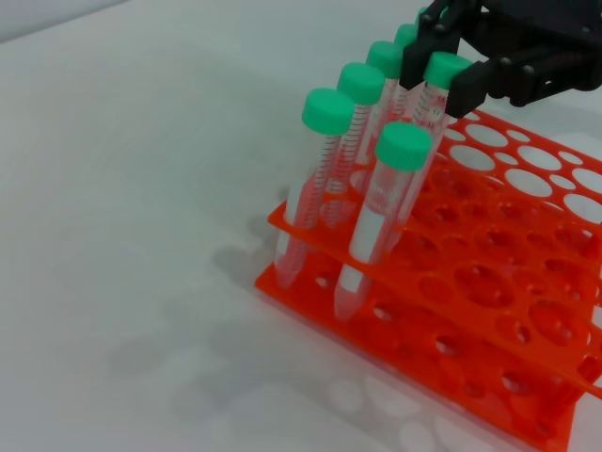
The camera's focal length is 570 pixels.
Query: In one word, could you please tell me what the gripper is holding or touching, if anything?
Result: Tube
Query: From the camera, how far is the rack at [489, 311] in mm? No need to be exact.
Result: 251 millimeters
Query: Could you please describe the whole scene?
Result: A red rack with many round holes stands on a pale, plain surface. Several clear tubes with green caps are standing in one corner of it, and a black gripper reaches in from the top right and closes around one of them.
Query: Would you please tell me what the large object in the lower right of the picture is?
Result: It is a red rack with round holes in it.
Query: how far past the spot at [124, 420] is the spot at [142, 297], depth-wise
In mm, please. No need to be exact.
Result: 49 millimeters
